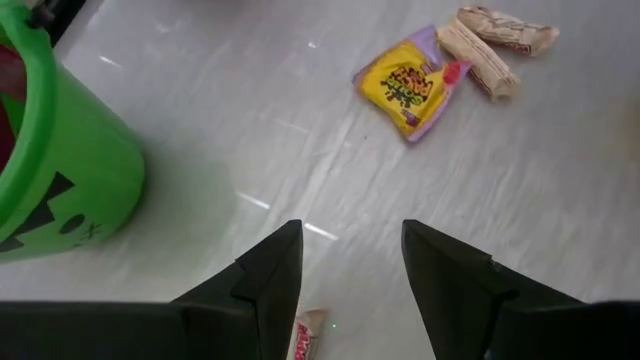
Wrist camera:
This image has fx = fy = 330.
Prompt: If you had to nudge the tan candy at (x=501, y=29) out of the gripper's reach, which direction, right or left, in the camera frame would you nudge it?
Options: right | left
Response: right

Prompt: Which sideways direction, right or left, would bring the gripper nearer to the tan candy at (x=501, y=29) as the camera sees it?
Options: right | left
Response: right

